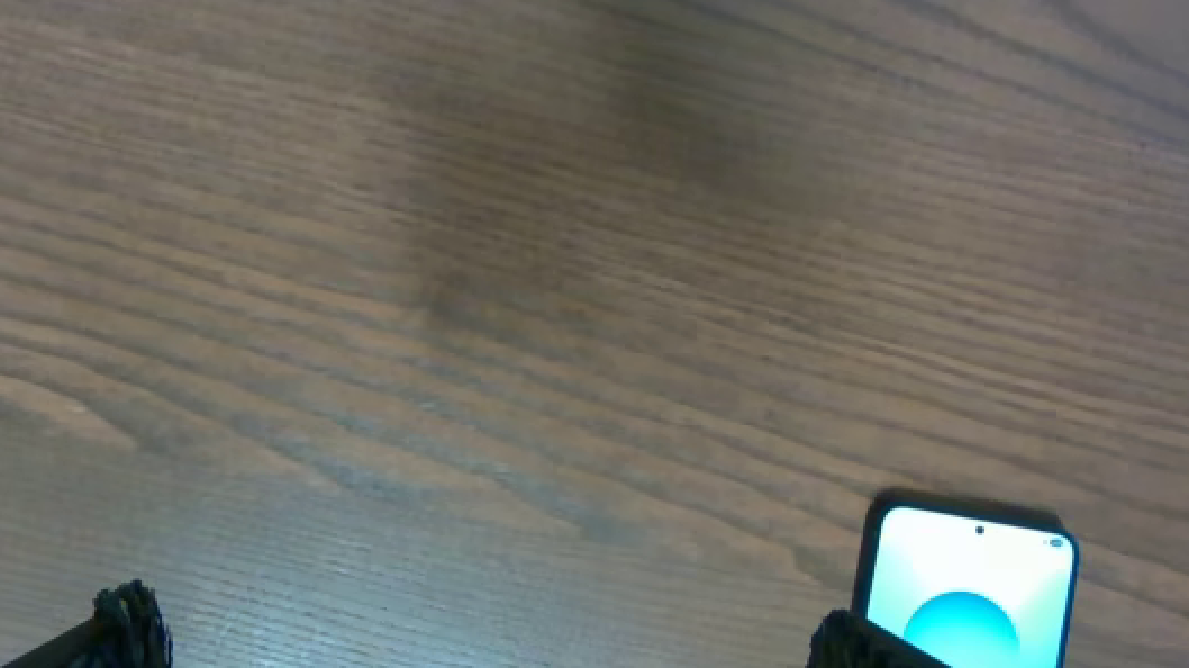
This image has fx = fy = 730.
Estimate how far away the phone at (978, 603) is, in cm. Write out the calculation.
Real span ≈ 7.7 cm
Opposite edges: (855, 583), (1068, 619)
Apparent span = sqrt((1068 - 855)^2 + (619 - 583)^2) = 216 px
Depth = focal length * real span / apparent span = 730 * 7.7 / 216 = 26.0 cm
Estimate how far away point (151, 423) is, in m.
0.262
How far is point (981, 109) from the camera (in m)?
0.277
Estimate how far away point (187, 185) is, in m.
0.265
